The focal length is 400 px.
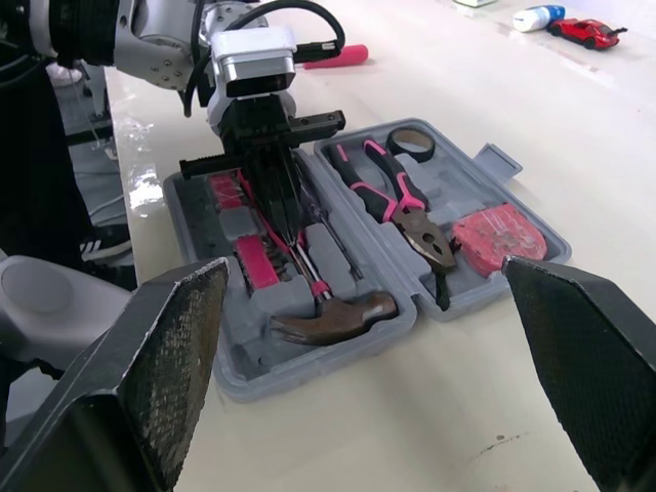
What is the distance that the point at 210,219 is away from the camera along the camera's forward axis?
1.002 ft

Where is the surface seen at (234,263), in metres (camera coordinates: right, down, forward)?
(-0.063, 0.012, 0.269)

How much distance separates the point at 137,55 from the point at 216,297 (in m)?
0.293

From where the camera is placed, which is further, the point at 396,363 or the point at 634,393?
the point at 396,363

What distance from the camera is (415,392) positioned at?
8.88 inches

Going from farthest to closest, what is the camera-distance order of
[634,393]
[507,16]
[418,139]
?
[507,16], [418,139], [634,393]

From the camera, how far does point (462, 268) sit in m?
0.278

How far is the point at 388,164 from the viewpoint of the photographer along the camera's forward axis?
34.2 cm

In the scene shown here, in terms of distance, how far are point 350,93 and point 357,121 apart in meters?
0.062

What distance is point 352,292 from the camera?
261 mm

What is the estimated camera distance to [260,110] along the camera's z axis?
0.271 metres

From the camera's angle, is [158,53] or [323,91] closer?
[158,53]

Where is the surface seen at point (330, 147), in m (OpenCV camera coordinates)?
(0.003, -0.088, 0.359)

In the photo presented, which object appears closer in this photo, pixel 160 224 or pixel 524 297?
pixel 524 297

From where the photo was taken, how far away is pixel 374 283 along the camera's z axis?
0.267 metres

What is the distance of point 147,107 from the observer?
0.447 m

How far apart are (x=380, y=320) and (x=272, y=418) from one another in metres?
0.085

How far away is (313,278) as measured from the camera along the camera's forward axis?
26.5cm

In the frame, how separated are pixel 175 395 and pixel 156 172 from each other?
0.329 meters

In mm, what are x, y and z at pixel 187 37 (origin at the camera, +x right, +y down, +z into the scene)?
(-106, -157, 300)

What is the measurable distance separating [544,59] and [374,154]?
15.53 inches

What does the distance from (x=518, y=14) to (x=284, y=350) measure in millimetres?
673

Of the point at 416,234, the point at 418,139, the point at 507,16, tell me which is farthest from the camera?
the point at 507,16
